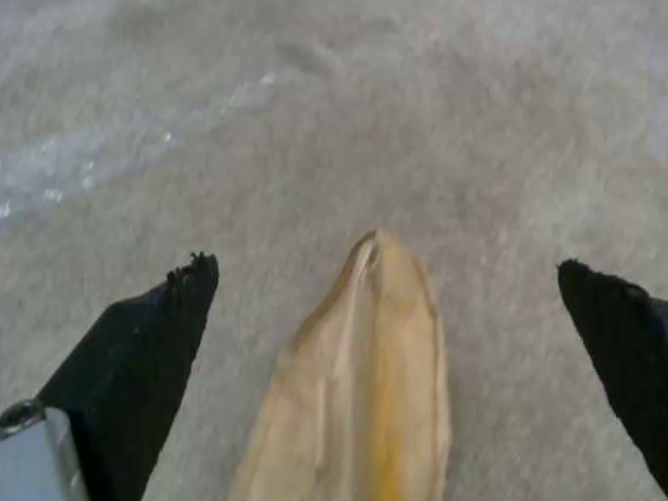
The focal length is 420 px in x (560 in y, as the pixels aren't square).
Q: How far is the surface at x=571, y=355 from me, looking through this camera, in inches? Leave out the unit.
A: 10.1
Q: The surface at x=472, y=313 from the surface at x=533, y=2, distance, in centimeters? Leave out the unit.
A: 34.8
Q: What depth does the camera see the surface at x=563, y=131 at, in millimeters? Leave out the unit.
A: 368
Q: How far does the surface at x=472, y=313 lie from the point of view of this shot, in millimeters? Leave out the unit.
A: 268
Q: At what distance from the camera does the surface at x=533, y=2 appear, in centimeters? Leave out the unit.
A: 47.7
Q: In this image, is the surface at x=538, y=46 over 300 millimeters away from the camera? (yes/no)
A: yes
